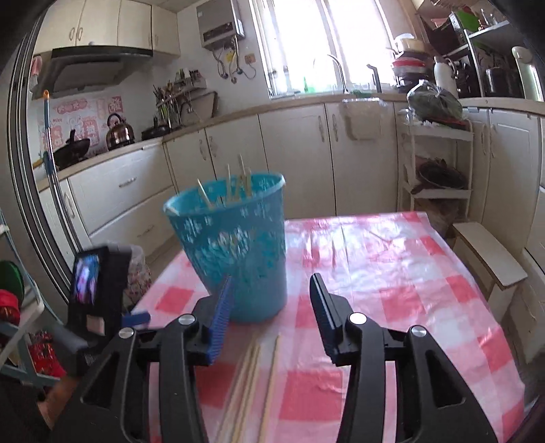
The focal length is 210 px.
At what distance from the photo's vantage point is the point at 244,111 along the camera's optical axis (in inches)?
41.44

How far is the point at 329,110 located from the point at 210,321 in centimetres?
110.6

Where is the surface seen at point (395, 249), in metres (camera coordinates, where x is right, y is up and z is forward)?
(0.208, -0.037, 0.309)

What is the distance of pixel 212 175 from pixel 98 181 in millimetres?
739

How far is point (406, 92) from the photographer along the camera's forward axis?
975 mm

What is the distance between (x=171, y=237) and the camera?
55.63 inches

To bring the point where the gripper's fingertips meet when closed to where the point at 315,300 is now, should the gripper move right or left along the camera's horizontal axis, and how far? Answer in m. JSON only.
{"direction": "right", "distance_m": 0.021}

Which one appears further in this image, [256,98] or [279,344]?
[256,98]

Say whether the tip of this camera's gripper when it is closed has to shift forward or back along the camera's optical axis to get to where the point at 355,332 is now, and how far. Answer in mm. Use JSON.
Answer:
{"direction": "back", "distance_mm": 60}

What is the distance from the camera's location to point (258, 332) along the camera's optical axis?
22.9 cm

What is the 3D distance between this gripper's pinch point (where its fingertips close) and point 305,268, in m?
0.203

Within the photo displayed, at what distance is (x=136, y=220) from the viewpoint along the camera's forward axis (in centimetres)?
110.5

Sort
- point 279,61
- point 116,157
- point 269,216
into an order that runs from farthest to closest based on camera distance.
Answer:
1. point 279,61
2. point 116,157
3. point 269,216

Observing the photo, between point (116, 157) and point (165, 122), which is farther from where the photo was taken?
point (165, 122)

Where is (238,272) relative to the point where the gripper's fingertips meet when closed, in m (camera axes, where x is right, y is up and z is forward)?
(-0.034, -0.006, 0.070)

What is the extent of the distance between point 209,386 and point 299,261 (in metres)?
0.236

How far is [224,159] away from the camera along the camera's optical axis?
4.028ft

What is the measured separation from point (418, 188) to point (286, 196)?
2.423ft

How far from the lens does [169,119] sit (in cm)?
156.2

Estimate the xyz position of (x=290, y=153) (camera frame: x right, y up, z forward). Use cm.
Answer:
(9.9, 41.0, 109.9)

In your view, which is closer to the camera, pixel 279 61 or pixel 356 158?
pixel 356 158

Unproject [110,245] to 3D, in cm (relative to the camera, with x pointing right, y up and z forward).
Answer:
(-13.7, -1.5, 13.8)

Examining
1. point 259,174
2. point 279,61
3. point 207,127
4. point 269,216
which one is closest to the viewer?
point 269,216

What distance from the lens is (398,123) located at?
79.9 cm

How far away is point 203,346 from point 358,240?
0.344 metres

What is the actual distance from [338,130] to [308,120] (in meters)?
0.165

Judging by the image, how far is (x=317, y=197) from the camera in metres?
1.178
